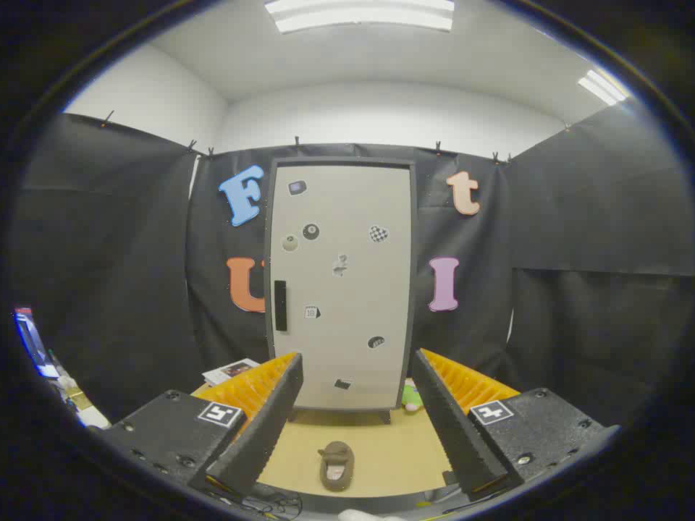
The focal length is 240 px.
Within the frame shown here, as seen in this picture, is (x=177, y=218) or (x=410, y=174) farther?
(x=177, y=218)

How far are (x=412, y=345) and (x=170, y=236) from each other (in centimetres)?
142.7

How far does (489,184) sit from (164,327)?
1918mm

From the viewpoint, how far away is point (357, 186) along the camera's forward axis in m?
0.560

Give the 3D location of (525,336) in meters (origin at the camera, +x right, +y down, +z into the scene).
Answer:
(0.832, 0.395, 0.821)

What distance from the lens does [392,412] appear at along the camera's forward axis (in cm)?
68.3

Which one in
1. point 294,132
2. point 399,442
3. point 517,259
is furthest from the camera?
point 294,132

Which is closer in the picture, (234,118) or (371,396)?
(371,396)

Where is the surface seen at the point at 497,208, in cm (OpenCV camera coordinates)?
(79.5, -32.6, 105.6)

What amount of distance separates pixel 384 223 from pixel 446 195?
75.4cm

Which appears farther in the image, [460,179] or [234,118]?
[234,118]

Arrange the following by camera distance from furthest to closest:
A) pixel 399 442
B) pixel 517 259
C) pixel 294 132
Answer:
pixel 294 132 > pixel 517 259 > pixel 399 442

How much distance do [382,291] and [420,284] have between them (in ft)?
2.060

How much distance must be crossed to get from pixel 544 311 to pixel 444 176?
90.9 cm

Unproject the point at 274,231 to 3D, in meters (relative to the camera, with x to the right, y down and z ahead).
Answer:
(-0.179, -0.083, 0.556)

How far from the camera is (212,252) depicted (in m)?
1.104

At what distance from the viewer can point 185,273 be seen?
1.079 metres

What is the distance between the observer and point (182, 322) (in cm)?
100.3

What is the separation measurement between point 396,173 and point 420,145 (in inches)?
35.47

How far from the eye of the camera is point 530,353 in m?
0.760

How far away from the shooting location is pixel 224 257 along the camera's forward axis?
43.73 inches

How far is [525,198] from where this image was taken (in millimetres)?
843

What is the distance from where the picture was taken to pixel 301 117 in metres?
1.323
